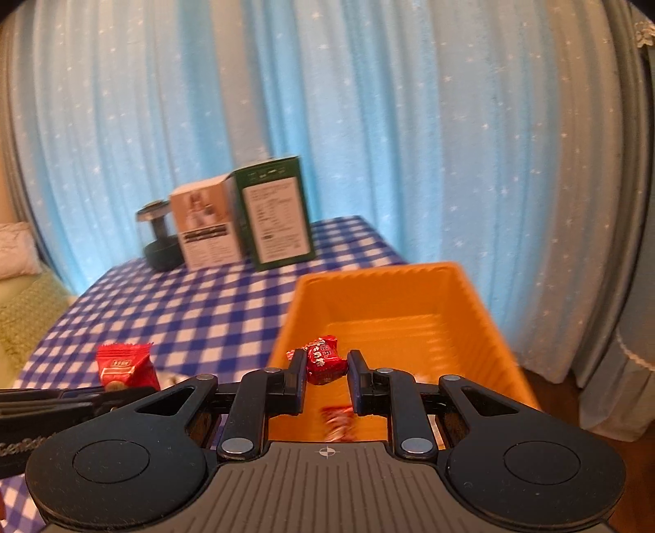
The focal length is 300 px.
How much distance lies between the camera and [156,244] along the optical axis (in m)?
0.675

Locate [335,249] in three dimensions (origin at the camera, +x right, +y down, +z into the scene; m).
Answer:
(0.019, -0.071, 0.628)

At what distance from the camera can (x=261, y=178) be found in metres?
0.512

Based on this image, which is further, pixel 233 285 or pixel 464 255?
pixel 464 255

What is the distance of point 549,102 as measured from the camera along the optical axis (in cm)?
61.0

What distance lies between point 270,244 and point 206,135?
0.545m

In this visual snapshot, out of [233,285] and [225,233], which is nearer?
[233,285]

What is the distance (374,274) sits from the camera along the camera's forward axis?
386 mm

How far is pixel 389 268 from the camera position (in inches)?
15.28

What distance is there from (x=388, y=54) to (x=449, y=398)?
87.0cm

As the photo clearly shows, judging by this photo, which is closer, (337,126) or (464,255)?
(337,126)

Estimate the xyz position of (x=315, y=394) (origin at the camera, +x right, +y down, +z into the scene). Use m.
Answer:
(-0.011, 0.115, 0.306)

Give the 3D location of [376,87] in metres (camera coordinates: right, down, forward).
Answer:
(0.137, -0.540, 0.716)

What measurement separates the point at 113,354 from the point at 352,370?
14.1cm

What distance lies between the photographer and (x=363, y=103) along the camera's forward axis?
0.705 metres

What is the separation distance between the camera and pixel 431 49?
23.31 inches

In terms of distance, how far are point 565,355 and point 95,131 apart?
1999mm

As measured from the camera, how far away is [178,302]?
0.523m

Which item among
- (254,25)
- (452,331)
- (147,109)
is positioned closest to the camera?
(452,331)

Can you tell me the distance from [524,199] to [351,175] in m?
0.542

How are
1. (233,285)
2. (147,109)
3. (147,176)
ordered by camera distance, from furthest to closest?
(147,176)
(147,109)
(233,285)

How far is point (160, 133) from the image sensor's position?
2.595ft

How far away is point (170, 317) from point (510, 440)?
20.77 inches
